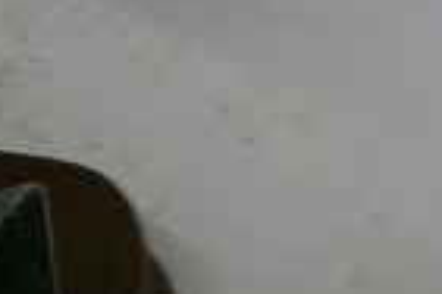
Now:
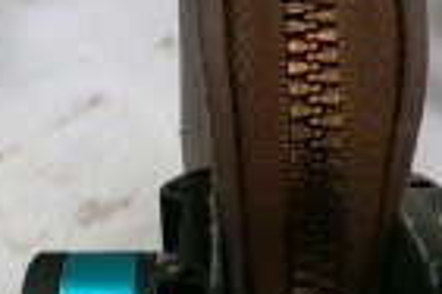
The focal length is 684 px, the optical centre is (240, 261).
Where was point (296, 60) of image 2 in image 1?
moved
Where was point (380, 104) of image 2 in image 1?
moved
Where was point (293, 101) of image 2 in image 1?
moved
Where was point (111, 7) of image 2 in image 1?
out of view
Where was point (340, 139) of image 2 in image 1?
moved
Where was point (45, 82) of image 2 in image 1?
out of view
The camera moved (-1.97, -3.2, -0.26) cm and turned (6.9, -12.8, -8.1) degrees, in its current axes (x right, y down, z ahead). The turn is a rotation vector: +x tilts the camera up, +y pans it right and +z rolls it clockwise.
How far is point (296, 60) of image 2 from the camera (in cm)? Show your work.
Same point in image 1: it moved, so can't triangulate
Depth ≈ 8.6 cm
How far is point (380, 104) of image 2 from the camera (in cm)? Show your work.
Same point in image 1: it moved, so can't triangulate
Depth ≈ 8.9 cm
